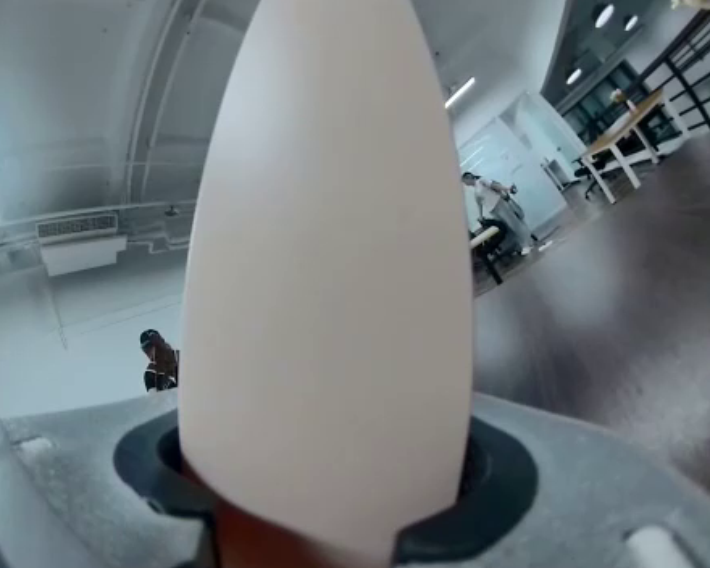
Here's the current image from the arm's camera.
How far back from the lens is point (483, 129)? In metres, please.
4.41
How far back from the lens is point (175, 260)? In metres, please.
3.04
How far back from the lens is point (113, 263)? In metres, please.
2.34
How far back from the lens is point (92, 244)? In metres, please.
1.74
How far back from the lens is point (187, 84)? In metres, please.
1.69
